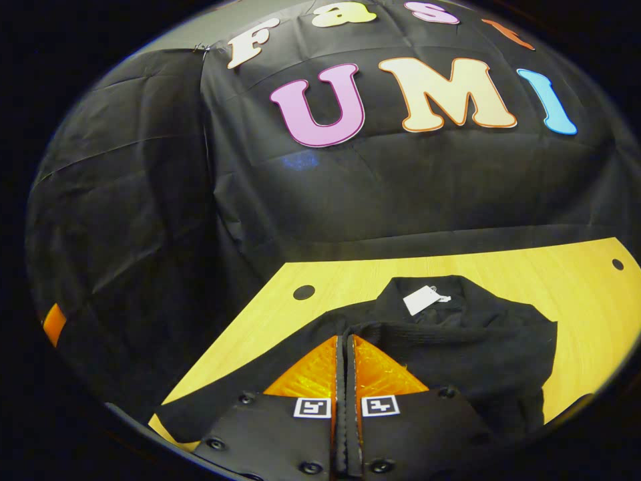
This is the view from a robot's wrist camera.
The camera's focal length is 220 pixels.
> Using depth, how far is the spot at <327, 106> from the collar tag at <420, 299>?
618 mm
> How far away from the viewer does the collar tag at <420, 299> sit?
344 mm
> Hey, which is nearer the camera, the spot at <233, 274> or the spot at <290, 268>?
The spot at <290, 268>
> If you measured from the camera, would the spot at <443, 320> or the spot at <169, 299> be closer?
The spot at <443, 320>
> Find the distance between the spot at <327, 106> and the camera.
536 mm
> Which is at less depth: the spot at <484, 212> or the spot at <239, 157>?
The spot at <484, 212>
